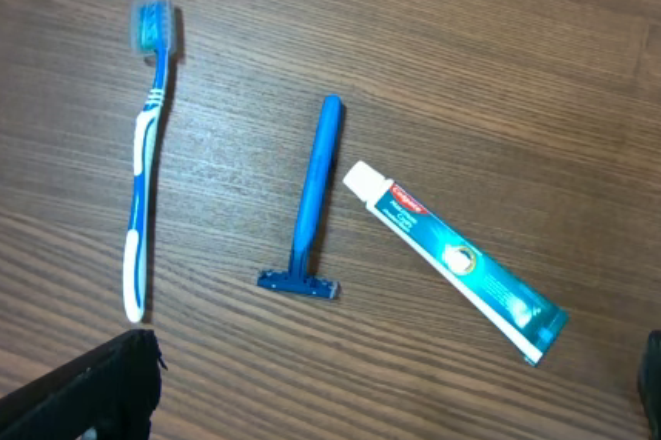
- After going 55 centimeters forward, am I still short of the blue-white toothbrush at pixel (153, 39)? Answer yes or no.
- No
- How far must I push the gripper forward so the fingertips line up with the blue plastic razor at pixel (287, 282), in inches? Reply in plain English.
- Ignoring sideways offset, the blue plastic razor at pixel (287, 282) is ahead of the fingertips along the gripper's axis by 5.7 inches.
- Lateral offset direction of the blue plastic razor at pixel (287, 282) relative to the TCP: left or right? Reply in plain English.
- The blue plastic razor at pixel (287, 282) lies to the gripper's left.
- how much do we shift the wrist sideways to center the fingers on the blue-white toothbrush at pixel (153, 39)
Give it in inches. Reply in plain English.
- The TCP must translate sideways to align with the blue-white toothbrush at pixel (153, 39), by 5.7 inches left.
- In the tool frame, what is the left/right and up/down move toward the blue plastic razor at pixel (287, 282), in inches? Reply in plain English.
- In the gripper's frame, pointing the fingers straight at the blue plastic razor at pixel (287, 282) calls for a shift of 2.4 inches left and 3.7 inches down.
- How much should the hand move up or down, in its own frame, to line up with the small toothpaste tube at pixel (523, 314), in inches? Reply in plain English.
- The up/down move of the end effector in its own frame that lines it up with the small toothpaste tube at pixel (523, 314) is 4.4 inches down.
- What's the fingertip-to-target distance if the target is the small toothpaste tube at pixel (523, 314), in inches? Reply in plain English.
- From the fingertips, the distance to the small toothpaste tube at pixel (523, 314) comes to 7.4 inches.
